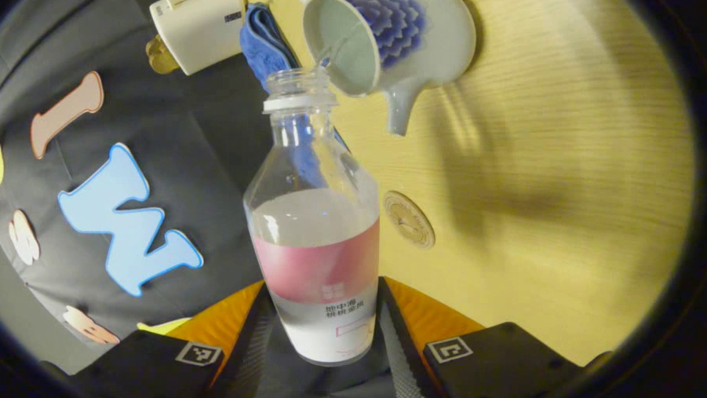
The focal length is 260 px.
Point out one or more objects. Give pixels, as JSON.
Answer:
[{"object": "water bottle", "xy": [315, 233]}]

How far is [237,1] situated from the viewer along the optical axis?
0.872ft

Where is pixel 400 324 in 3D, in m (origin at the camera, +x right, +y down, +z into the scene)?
(0.024, 0.066, 0.102)

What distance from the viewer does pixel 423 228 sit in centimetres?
32.6

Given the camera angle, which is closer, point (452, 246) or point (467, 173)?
point (467, 173)

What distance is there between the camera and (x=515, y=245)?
19.3 cm

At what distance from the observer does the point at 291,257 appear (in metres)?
0.098

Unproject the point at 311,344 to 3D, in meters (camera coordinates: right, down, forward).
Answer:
(-0.021, 0.100, 0.126)

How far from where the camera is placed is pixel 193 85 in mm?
446

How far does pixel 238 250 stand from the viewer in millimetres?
565

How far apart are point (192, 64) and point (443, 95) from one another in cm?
50.3

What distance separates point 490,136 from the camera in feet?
0.505

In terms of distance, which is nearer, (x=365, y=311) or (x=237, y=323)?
(x=237, y=323)

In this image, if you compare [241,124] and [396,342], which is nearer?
[396,342]

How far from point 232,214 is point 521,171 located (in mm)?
572

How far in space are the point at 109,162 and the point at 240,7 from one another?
1.642 feet

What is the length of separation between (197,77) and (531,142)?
2.122ft

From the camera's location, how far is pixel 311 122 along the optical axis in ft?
0.320
